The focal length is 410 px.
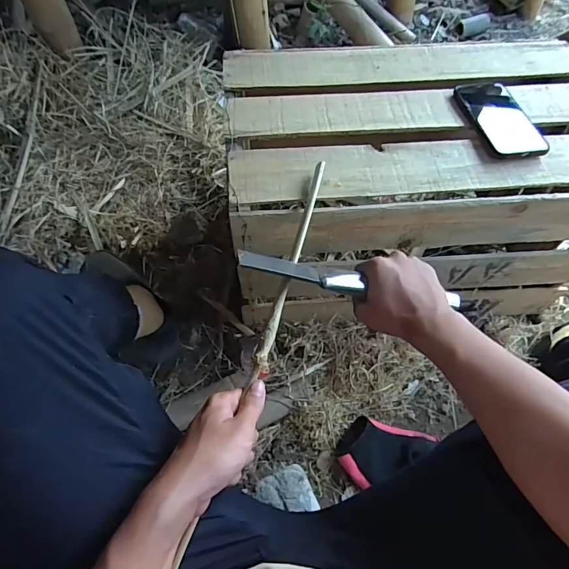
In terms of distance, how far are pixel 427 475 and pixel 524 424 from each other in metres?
0.136

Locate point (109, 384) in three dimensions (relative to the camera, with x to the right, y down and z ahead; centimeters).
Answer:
(-15.2, 8.7, 35.5)

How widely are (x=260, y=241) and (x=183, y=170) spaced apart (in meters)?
0.552

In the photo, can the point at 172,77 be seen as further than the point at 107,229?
Yes

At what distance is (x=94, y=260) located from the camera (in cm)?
81.9

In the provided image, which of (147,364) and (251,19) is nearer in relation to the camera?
(147,364)

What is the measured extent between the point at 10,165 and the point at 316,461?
3.103 ft

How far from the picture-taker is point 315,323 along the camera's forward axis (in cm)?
74.9

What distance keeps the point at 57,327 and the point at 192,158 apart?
785 mm

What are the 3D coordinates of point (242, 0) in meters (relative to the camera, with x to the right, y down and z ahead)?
(-0.117, -0.790, 1.133)

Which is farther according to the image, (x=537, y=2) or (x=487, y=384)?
(x=537, y=2)

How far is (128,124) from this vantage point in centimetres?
105.2

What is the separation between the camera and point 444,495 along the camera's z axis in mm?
408

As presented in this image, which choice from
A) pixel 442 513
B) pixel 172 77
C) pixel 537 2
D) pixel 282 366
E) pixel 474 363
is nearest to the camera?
pixel 474 363

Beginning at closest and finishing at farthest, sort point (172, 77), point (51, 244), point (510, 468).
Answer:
1. point (510, 468)
2. point (51, 244)
3. point (172, 77)

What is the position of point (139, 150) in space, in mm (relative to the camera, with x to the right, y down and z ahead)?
(-361, -335, 1019)

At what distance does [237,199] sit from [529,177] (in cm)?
38.6

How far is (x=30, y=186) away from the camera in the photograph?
92.7 cm

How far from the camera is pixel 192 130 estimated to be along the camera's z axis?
1.066 m

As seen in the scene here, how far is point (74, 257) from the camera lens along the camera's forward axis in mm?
897

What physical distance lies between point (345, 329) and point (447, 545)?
15.76 inches

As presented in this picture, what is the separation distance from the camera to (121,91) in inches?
43.31

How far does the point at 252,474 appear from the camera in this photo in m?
0.660
